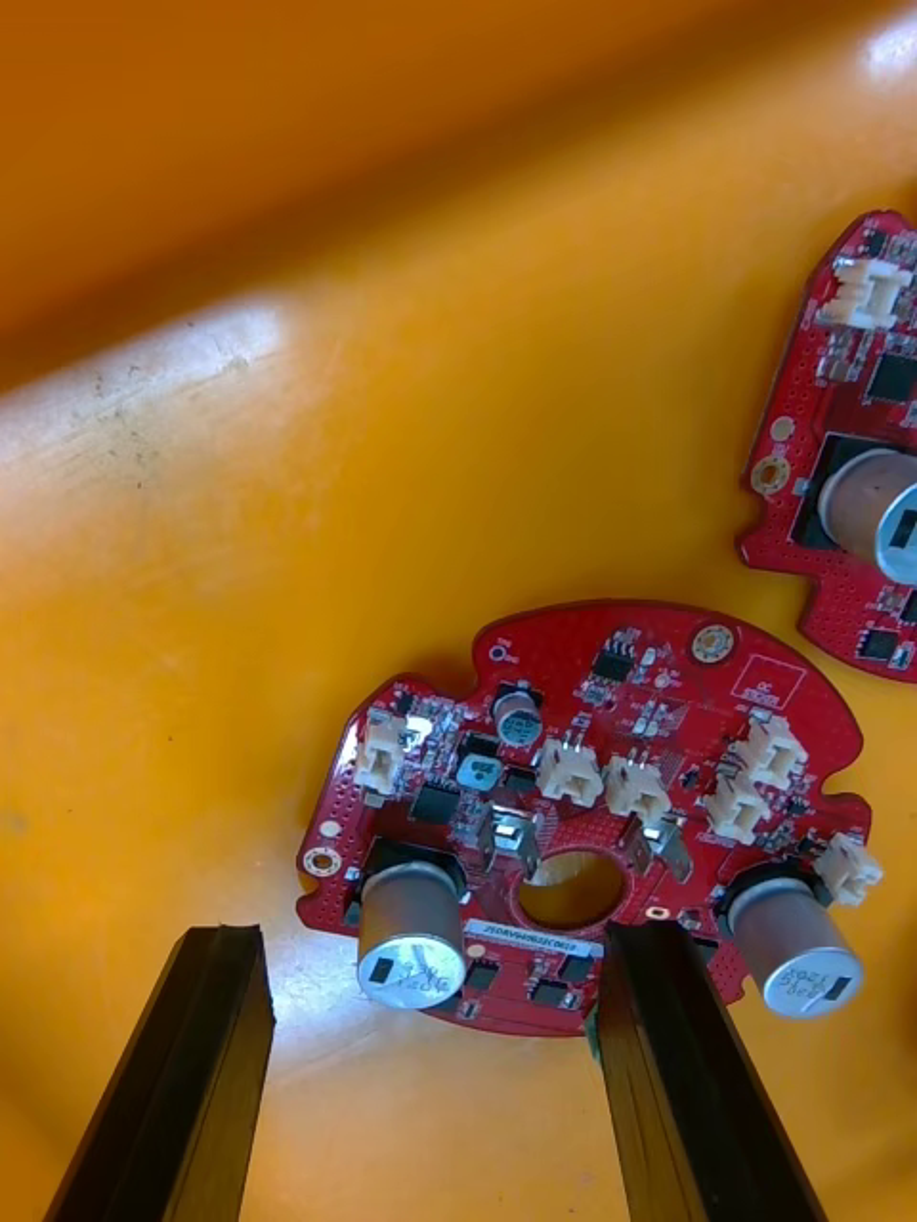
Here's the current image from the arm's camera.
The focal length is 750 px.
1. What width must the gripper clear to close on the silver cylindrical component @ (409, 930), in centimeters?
1.5 centimeters
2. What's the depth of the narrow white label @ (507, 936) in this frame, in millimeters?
130 millimeters
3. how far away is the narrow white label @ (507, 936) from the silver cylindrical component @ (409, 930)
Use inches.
1.1 inches
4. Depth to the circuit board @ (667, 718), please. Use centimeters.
11.4 centimeters
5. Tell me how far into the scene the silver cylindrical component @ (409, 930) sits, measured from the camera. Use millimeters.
109 millimeters
